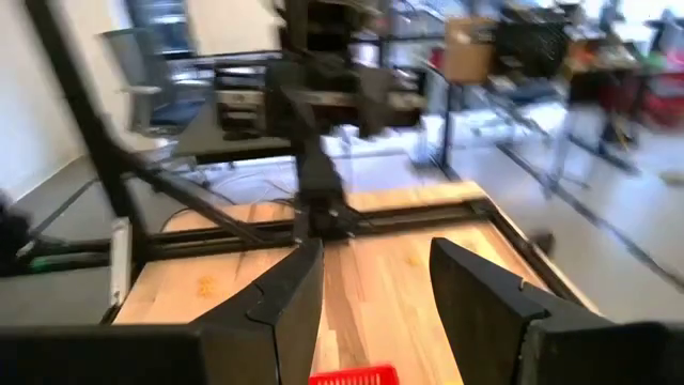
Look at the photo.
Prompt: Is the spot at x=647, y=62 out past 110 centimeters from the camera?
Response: yes

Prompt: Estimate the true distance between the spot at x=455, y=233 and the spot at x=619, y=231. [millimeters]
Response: about 1949 millimeters

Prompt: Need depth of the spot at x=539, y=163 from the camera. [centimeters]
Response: about 286.2 centimeters

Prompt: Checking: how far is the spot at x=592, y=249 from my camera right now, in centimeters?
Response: about 194.1 centimeters

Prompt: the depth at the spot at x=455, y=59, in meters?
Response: about 2.195 meters

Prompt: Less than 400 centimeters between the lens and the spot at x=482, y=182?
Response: yes

